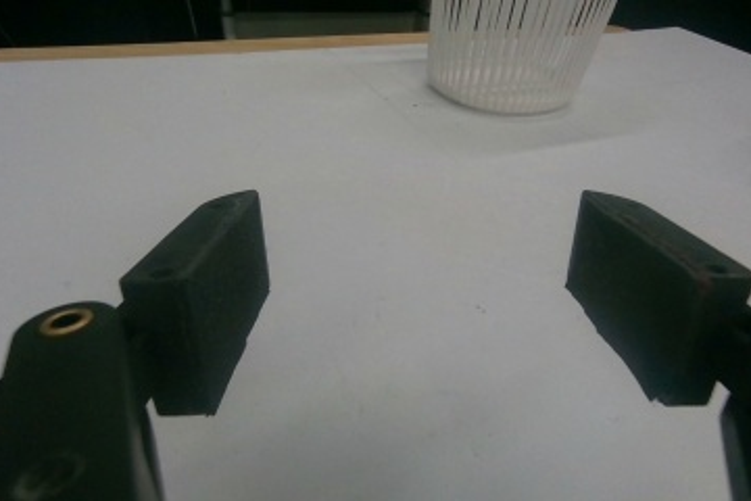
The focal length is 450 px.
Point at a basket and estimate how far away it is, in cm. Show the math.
Position in the image: (518, 53)
Edges: (428, 57), (591, 57)
Apparent span = 591 - 428 = 163 px
Actual span ≈ 12.0 cm
Distance from the camera = focal length · actual span / apparent span = 450 · 12.0 / 163 = 33.1 cm
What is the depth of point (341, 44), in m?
0.487
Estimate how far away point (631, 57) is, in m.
0.512
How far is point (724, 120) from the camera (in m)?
0.397
